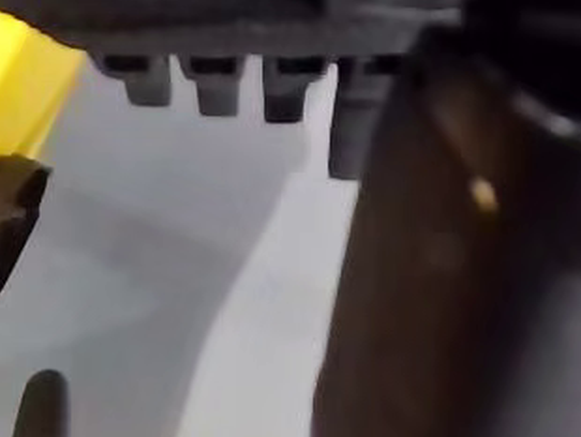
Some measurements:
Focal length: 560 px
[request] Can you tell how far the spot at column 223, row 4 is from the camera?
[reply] 5.8 cm
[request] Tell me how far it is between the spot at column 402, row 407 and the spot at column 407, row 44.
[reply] 4.1 cm
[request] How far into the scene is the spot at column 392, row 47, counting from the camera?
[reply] 6.9 cm
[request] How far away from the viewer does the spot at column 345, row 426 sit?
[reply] 6.8 cm
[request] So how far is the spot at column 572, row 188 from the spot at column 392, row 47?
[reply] 3.1 cm
